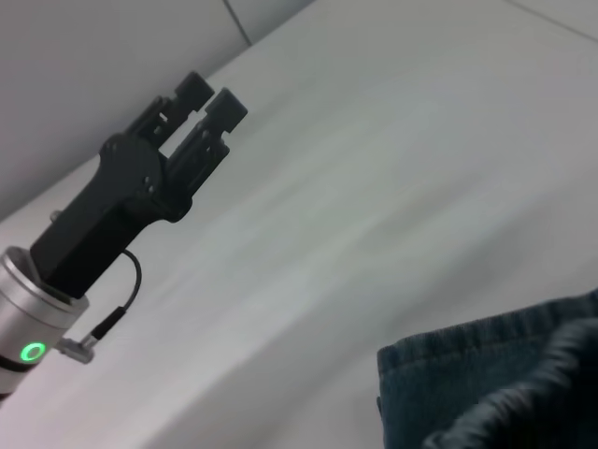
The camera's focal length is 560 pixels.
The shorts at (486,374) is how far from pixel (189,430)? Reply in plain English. As the crow flies, pixel (189,430) to the shorts at (486,374) is 19.8 centimeters.
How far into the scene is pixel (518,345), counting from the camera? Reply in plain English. Along the camera's viewing axis, pixel (518,345) is 32.0 centimeters out.
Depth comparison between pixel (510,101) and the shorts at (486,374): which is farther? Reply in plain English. From the camera's viewpoint, the farther of pixel (510,101) and the shorts at (486,374) is pixel (510,101).
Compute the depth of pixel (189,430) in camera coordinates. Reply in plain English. From the lens, pixel (189,430) is about 38.4 centimeters away.
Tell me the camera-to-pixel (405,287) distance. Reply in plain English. In camera coordinates, pixel (405,287) has a depth of 38.1 centimeters.
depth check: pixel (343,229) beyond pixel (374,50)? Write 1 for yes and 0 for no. 0
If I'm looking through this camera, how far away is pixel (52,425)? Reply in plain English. The distance from the camera to pixel (52,425) is 43.3 centimeters.
